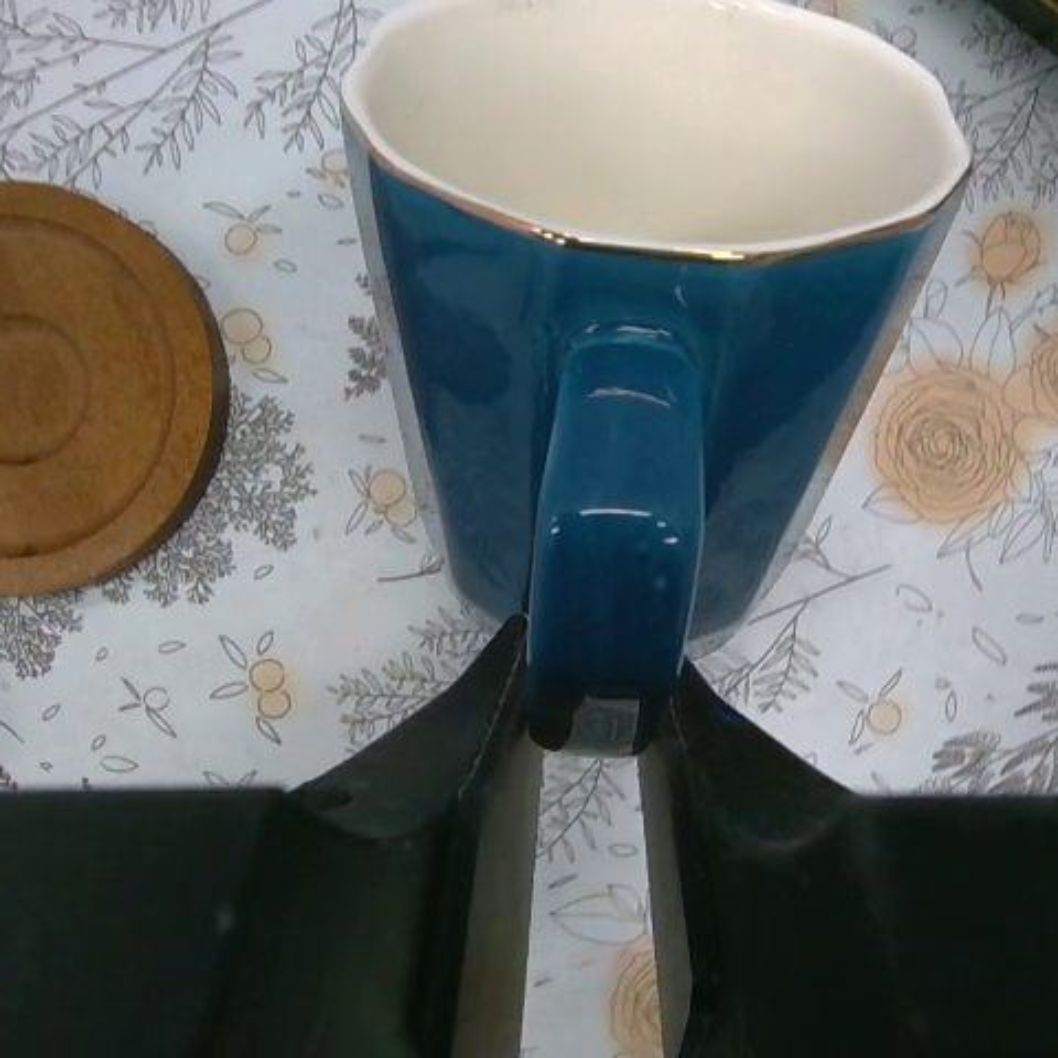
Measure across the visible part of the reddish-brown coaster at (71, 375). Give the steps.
True span ≈ 10.4 cm
Opposite edges: (70, 192), (70, 587)
Span in pixels = 587 - 192 = 395 px
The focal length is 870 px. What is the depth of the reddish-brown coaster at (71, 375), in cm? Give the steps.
Distance from the camera = focal length · true span / span in pixels = 870 · 10.4 / 395 = 22.9 cm
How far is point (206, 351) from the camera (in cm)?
22.5
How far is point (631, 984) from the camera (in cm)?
23.6
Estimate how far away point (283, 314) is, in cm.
23.6
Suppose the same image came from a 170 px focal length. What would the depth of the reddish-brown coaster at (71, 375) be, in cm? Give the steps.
Distance from the camera = focal length · true span / span in pixels = 170 · 10.4 / 395 = 4.5 cm
